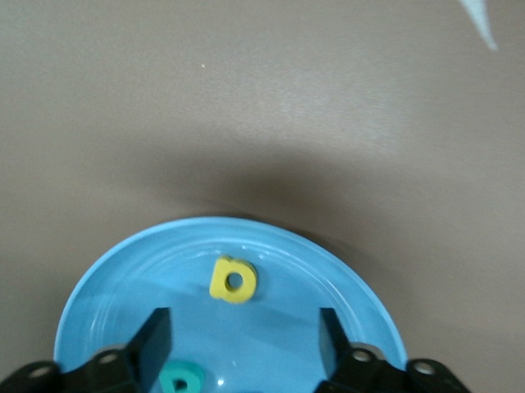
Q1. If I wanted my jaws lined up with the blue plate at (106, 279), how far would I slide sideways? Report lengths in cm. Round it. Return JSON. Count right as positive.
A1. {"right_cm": -8}

